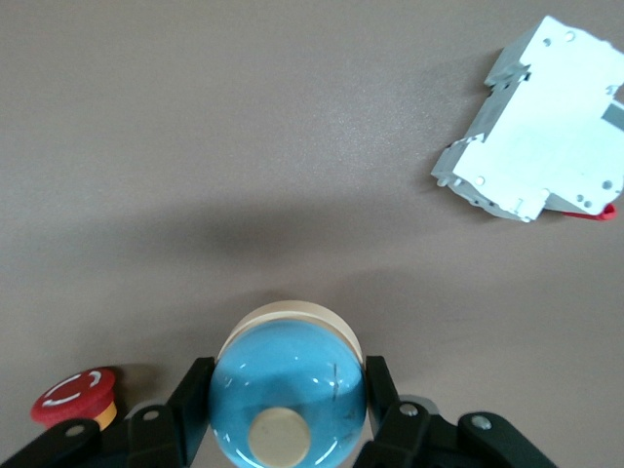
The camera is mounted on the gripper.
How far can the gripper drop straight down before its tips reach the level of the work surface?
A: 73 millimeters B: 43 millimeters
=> B
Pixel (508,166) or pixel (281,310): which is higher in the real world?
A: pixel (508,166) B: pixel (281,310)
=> B
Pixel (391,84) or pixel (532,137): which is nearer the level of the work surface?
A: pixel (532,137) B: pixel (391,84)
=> B
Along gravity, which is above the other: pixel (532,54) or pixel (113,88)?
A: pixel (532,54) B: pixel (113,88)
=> A
